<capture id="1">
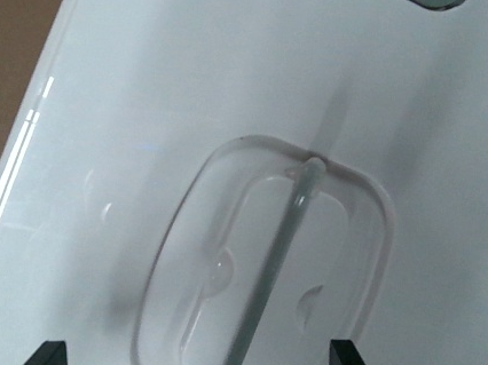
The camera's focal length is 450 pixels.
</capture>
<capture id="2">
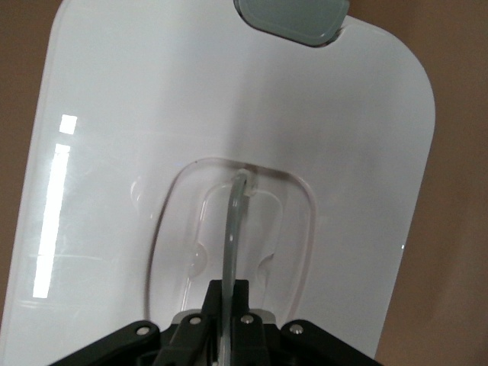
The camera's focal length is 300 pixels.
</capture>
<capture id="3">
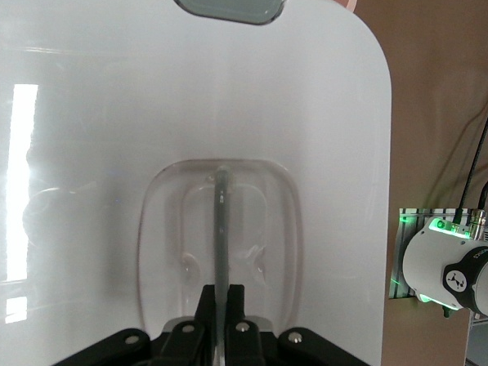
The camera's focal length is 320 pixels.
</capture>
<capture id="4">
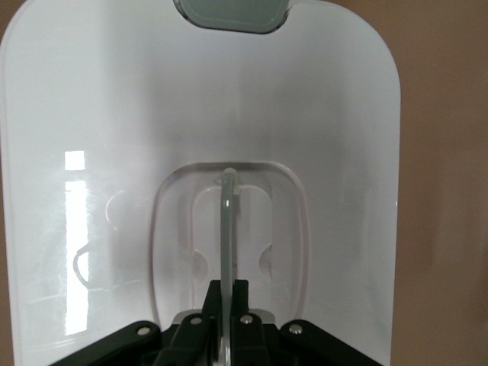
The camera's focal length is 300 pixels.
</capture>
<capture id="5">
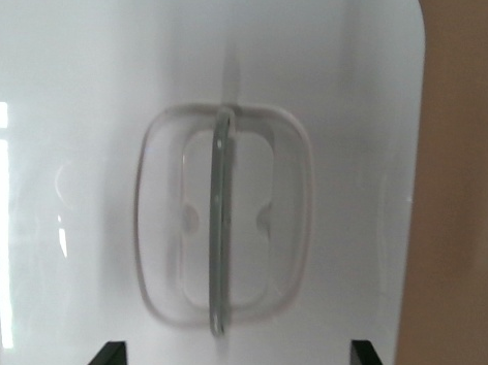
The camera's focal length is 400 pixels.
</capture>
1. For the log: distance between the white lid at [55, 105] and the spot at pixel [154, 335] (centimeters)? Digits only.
13.5
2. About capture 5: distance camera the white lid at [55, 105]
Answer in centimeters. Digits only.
20.5
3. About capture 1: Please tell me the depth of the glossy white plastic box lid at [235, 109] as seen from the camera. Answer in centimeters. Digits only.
18.6
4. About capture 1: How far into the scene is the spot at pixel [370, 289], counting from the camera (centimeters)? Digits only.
20.7
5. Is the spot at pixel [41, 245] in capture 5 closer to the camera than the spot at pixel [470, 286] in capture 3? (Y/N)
Y
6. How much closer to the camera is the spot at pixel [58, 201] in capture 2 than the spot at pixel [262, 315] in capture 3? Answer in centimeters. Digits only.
2.8
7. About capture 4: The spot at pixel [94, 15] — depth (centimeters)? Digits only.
15.4
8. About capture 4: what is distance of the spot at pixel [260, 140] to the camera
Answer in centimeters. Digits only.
18.4
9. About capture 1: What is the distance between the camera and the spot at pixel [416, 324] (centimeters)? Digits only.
21.3
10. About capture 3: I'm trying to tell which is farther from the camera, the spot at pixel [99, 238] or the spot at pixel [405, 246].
spot at pixel [405, 246]
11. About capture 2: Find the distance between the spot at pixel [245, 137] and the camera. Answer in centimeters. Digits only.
17.9
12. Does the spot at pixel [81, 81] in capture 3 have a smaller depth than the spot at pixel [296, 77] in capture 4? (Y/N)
Y
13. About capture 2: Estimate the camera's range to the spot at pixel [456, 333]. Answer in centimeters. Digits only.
39.6
